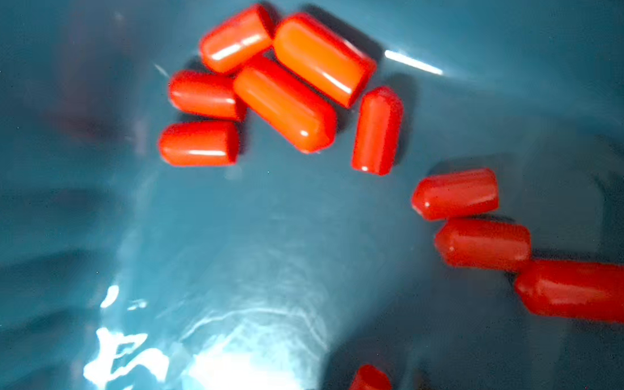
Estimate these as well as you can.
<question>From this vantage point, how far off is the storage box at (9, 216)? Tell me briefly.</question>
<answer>It's about 87 mm away.</answer>
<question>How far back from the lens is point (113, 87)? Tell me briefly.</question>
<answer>Estimated at 96 mm.</answer>
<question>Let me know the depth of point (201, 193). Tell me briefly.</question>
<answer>It's about 103 mm away.</answer>
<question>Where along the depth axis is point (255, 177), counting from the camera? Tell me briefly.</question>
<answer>It's roughly 99 mm from the lens.</answer>
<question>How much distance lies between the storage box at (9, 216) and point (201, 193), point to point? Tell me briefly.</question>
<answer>The distance is about 37 mm.</answer>
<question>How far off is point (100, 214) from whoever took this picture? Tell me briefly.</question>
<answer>About 104 mm.</answer>
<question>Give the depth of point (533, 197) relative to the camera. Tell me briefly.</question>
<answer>About 82 mm from the camera.</answer>
